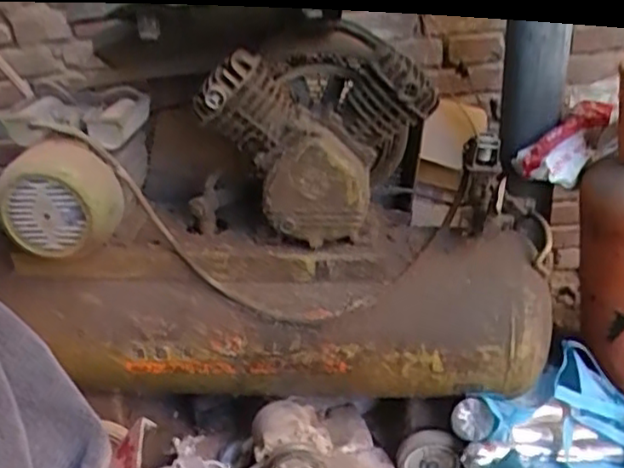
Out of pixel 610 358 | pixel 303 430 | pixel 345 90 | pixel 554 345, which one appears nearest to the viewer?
pixel 345 90

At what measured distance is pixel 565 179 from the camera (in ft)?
3.812

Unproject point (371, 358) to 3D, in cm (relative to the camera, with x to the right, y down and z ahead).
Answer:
(9.0, 18.9, 101.3)

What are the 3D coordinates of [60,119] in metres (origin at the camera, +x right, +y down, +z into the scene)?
(-0.363, -0.165, 0.965)

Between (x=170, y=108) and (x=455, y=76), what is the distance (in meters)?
0.489

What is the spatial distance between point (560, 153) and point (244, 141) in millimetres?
532

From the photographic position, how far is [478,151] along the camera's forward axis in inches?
39.18

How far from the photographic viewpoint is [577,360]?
115.8 cm

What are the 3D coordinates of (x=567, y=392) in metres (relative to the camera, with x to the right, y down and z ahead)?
(0.423, 0.263, 1.107)

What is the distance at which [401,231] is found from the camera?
3.488ft

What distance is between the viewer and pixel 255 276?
3.267ft

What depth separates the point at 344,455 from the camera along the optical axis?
3.784ft

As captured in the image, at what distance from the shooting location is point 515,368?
102.0 cm

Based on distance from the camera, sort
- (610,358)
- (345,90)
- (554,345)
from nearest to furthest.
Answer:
(345,90) → (610,358) → (554,345)

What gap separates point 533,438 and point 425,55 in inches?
25.64

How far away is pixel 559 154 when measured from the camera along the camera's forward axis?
1.098 metres

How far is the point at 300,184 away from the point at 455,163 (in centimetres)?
30.3

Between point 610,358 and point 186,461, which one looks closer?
point 186,461

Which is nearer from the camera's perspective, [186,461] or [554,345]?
[186,461]

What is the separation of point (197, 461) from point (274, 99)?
1.913 ft

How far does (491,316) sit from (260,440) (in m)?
0.411

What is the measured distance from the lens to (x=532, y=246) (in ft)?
3.468

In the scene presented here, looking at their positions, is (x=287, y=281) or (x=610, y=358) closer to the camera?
(x=287, y=281)
